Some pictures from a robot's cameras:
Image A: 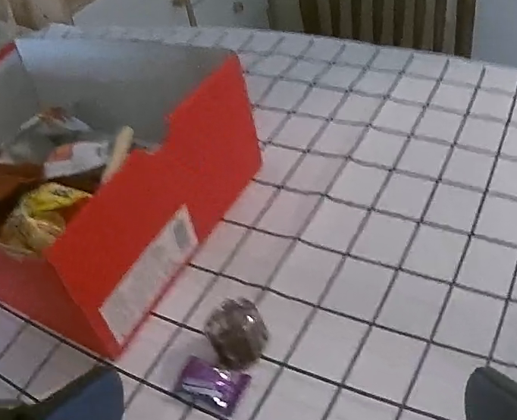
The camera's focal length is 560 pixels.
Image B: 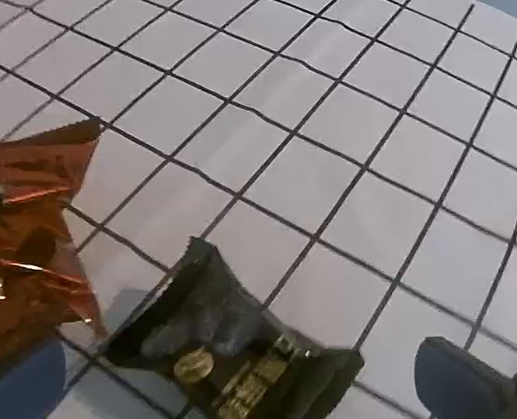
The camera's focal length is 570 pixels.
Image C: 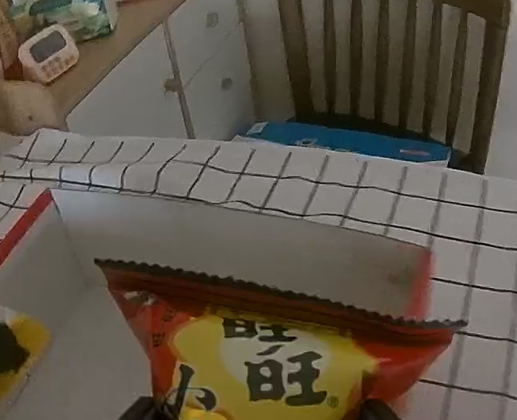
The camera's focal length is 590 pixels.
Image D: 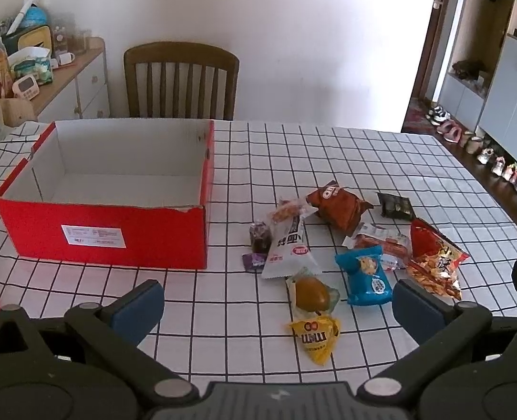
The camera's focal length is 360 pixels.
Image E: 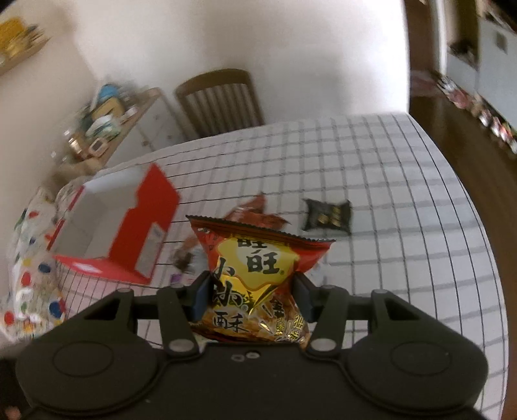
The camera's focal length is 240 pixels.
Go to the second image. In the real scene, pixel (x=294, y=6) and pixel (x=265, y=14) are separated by 2.1 centimetres, point to point.
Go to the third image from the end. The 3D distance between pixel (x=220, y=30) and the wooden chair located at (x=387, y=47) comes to 31.0 centimetres.
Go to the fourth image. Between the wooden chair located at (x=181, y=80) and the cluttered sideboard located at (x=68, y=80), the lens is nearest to the cluttered sideboard.
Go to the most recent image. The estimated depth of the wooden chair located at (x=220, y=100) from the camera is 109.0 centimetres.
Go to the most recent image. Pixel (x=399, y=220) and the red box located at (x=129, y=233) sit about 41.5 centimetres from each other.
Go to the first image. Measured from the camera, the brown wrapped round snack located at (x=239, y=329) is 31.3 centimetres away.
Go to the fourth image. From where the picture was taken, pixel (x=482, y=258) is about 48.0 centimetres away.
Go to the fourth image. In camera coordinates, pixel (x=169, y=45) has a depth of 115.1 centimetres.
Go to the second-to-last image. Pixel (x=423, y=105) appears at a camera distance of 291.5 centimetres.
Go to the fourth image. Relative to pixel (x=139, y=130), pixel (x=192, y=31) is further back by 63.1 centimetres.
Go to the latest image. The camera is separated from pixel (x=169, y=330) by 6.3 centimetres.
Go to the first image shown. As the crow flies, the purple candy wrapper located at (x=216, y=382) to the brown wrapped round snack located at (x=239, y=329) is 3.5 centimetres.
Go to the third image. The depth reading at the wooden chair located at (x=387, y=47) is 107.7 centimetres.
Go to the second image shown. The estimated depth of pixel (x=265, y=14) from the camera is 32.6 centimetres.
